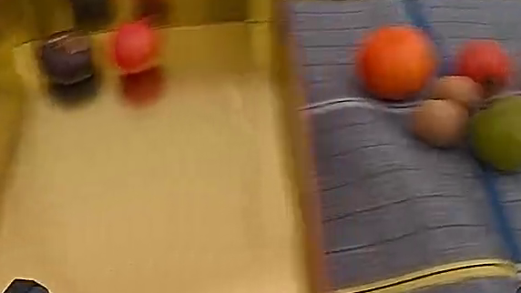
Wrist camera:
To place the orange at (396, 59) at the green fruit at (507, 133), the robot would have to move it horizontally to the right in the image.
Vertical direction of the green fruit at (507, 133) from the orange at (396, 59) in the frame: down
